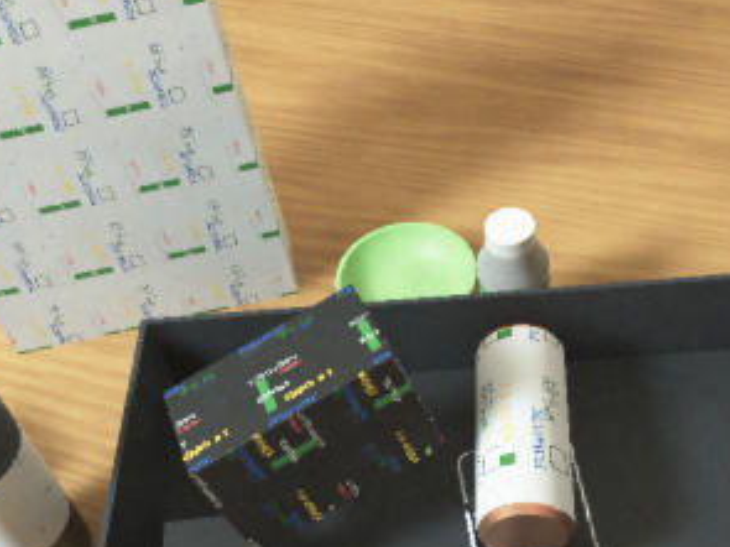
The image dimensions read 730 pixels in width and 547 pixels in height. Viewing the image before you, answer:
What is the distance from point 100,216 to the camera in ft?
2.530

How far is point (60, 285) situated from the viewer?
81.2 cm

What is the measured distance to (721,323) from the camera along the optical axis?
2.423 feet

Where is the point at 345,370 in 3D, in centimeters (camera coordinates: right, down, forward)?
(-1.0, 4.9, 60.7)

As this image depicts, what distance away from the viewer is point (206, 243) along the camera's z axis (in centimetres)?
80.3

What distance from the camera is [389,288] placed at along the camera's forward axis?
838mm

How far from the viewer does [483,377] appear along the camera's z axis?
0.694 meters

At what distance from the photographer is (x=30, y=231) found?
77.2cm

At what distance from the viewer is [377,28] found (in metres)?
1.039
